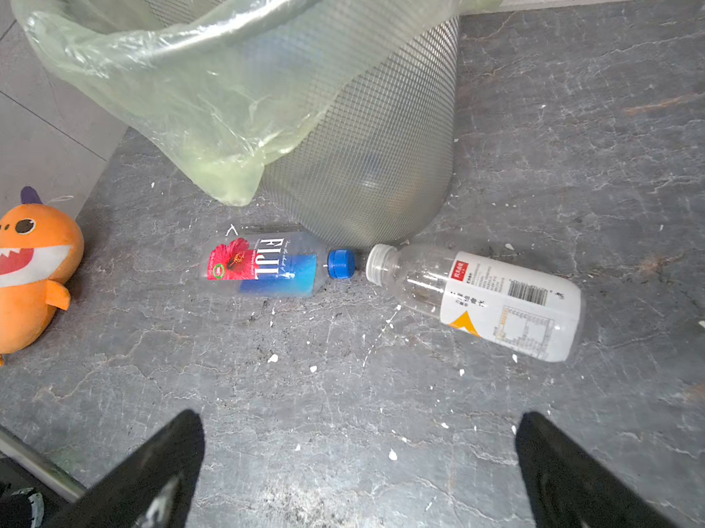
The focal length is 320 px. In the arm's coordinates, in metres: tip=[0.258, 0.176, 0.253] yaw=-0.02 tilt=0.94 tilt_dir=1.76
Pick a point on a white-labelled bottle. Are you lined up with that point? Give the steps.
White-labelled bottle: at (513, 305)
Where the gripper would land if it went straight down: (437, 413)
Gap right in the picture ≈ 0.073 m
Gap up in the picture ≈ 0.074 m
Picture right, in the arm's axes = (cos(yaw), sin(yaw)) = (cos(-0.02), sin(-0.02)) = (1.000, -0.020)
Picture up, in the arm's axes = (-sin(yaw), cos(yaw)) = (0.020, 1.000)
Move = gap right × picture right + gap up × picture up = 0.073 × (1.000, -0.020) + 0.074 × (0.020, 1.000) = (0.074, 0.073) m
New position = tip + move = (0.258, 0.176) + (0.074, 0.073) = (0.332, 0.249) m
Length of the move = √(0.074² + 0.073²) = 0.104 m
Lined up (within 0.02 m)? 0.104 ≥ 0.02, so no
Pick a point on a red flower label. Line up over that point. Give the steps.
Red flower label: at (229, 259)
Where the gripper would land if it went straight down: (437, 413)
Gap right in the picture ≈ -0.208 m
Gap up in the picture ≈ 0.141 m
Picture right, in the arm's axes = (cos(yaw), sin(yaw)) = (cos(-0.02), sin(-0.02)) = (1.000, -0.020)
Picture up, in the arm's axes = (-sin(yaw), cos(yaw)) = (0.020, 1.000)
Move = gap right × picture right + gap up × picture up = -0.208 × (1.000, -0.020) + 0.141 × (0.020, 1.000) = (-0.205, 0.145) m
New position = tip + move = (0.258, 0.176) + (-0.205, 0.145) = (0.053, 0.321) m
Length of the move = √((-0.205)² + 0.145²) = 0.251 m
Lined up before the move (within 0.02 m)? 0.251 ≥ 0.02, so no
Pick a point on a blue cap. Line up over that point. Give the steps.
Blue cap: at (341, 261)
Where the gripper would land if it went straight down: (437, 413)
Gap right in the picture ≈ -0.085 m
Gap up in the picture ≈ 0.134 m
Picture right, in the arm's axes = (cos(yaw), sin(yaw)) = (cos(-0.02), sin(-0.02)) = (1.000, -0.020)
Picture up, in the arm's axes = (-sin(yaw), cos(yaw)) = (0.020, 1.000)
Move = gap right × picture right + gap up × picture up = -0.085 × (1.000, -0.020) + 0.134 × (0.020, 1.000) = (-0.082, 0.136) m
New position = tip + move = (0.258, 0.176) + (-0.082, 0.136) = (0.176, 0.312) m
Length of the move = √((-0.082)² + 0.136²) = 0.159 m
Lined up before the move (within 0.02 m)? 0.159 ≥ 0.02, so no
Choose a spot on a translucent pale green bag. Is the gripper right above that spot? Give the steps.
Translucent pale green bag: at (219, 51)
Where the gripper would land if it went straight down: (437, 413)
Gap right in the picture ≈ -0.051 m
Gap up in the picture ≈ 0.123 m
Picture right, in the arm's axes = (cos(yaw), sin(yaw)) = (cos(-0.02), sin(-0.02)) = (1.000, -0.020)
Picture up, in the arm's axes = (-sin(yaw), cos(yaw)) = (0.020, 1.000)
Move = gap right × picture right + gap up × picture up = -0.051 × (1.000, -0.020) + 0.123 × (0.020, 1.000) = (-0.049, 0.124) m
New position = tip + move = (0.258, 0.176) + (-0.049, 0.124) = (0.209, 0.300) m
Length of the move = √((-0.049)² + 0.124²) = 0.133 m
Lined up (within 0.02 m)? 0.133 ≥ 0.02, so no
